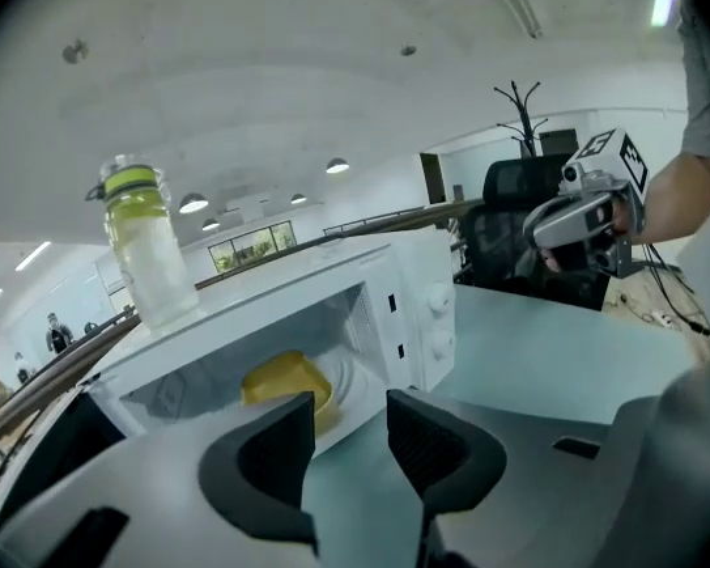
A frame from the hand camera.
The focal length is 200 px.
### Say how far the spot at pixel (517,365) is from the spot at pixel (430,166). Answer in cm. Just the number.
550.5

### If you stretched a string from the spot at pixel (377,276) straight to the spot at pixel (328,402), how long would it be in cm? Just the number.
16.2

### Give me the range from the camera to the spot at pixel (213,241). Answer in cm. Just the number.
573.9

### Given 35 cm, is the spot at pixel (174,258) nearer the camera than that?
Yes

### Which is the more distant of the spot at pixel (399,169) and the spot at pixel (328,402)?
spot at pixel (399,169)

### From the camera's viewpoint, is the spot at pixel (517,365) closer in than the spot at pixel (430,166)?
Yes

### What's the distance to the spot at pixel (377,276) from the camera position in cm? Just the number.
22.5

